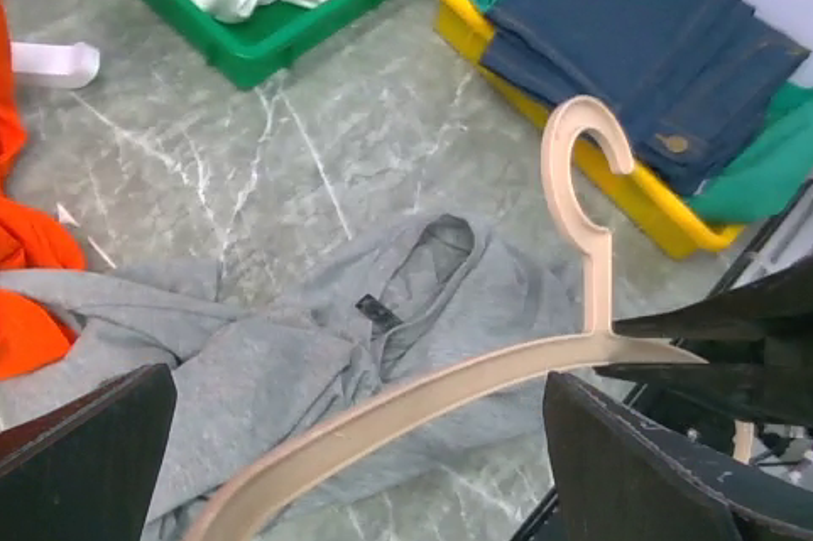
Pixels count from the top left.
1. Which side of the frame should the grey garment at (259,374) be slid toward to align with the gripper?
right
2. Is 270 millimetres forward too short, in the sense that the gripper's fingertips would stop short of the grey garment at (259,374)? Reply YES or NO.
NO
